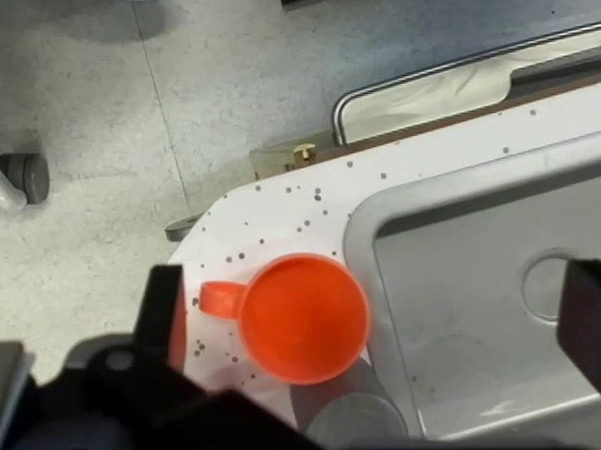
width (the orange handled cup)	0.058 meters
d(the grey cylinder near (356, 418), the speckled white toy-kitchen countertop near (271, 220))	0.106 meters
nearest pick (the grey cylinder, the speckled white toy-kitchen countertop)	the grey cylinder
